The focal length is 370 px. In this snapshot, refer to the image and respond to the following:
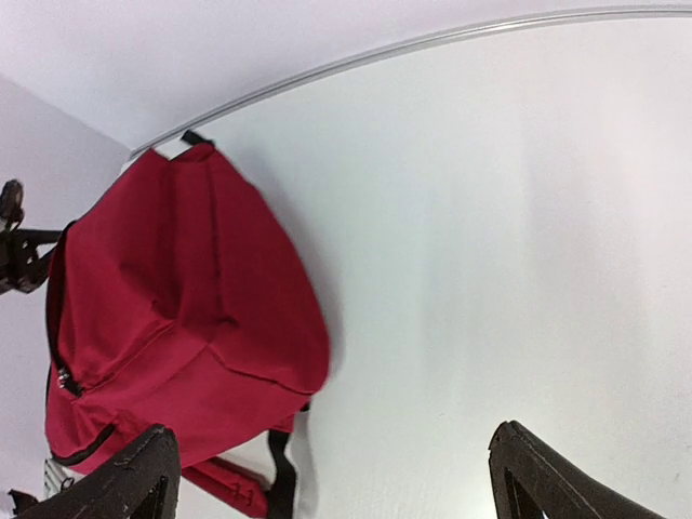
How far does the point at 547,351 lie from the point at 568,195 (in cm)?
12.7

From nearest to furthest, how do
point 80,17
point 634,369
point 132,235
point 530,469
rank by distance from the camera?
point 530,469
point 634,369
point 132,235
point 80,17

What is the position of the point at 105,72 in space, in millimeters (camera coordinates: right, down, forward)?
(-402, -323, 500)

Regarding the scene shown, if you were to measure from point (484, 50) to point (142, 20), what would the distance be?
45.3cm

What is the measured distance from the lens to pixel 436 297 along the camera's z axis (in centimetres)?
29.6

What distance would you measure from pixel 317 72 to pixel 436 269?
0.344 m

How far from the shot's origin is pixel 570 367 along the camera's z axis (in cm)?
22.5

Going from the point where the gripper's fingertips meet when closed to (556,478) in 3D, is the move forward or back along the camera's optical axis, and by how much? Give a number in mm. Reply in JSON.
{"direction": "back", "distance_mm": 30}

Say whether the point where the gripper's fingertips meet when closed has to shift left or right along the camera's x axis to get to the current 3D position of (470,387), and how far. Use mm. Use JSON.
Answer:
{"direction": "right", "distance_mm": 98}

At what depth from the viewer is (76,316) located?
0.266 meters

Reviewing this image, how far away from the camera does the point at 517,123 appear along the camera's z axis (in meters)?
0.303

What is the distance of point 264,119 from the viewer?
0.495 meters

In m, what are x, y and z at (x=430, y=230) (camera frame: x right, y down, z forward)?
(0.080, -0.026, 0.317)

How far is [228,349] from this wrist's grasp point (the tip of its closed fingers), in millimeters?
180

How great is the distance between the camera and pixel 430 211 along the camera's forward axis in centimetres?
32.2

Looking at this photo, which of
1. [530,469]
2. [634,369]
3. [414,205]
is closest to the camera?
[530,469]

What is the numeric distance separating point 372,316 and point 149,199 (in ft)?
0.753

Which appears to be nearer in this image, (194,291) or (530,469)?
(530,469)

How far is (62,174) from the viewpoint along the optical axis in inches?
25.99

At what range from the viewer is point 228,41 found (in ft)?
1.470

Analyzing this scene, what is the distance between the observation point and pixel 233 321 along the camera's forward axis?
263 millimetres

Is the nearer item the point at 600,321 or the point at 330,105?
the point at 600,321

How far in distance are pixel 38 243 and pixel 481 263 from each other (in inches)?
19.33

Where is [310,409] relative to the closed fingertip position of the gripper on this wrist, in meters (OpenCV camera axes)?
(-0.027, 0.084, 0.227)

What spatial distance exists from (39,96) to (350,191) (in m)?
0.706

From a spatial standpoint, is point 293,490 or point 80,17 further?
point 80,17

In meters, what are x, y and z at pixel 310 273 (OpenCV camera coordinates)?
(-0.027, 0.013, 0.369)
